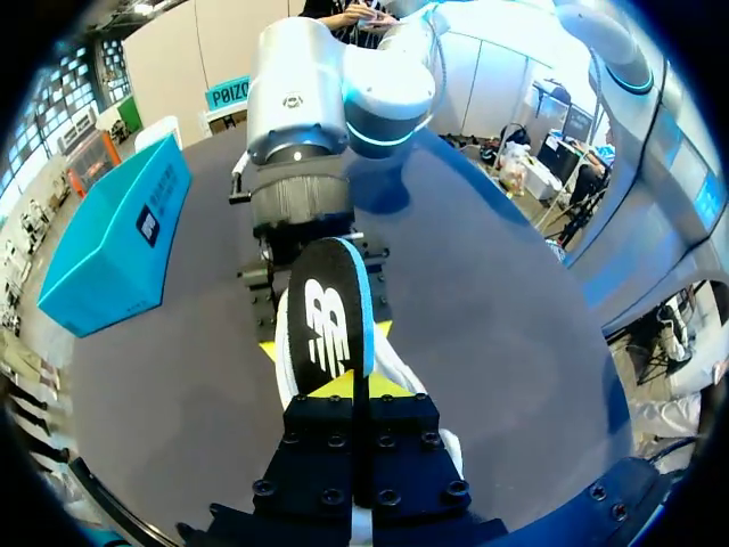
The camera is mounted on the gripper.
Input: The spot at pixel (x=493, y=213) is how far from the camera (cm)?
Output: 37.3 cm, roughly.
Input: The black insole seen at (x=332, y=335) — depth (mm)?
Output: 120 mm.
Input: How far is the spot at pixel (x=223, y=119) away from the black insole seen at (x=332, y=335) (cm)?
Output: Estimated: 166.6 cm.
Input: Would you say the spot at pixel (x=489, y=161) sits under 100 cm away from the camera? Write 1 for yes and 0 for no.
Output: 0
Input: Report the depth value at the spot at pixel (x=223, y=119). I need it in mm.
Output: Close to 1088 mm.
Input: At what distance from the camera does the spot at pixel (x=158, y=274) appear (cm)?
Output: Approximately 27.6 cm.
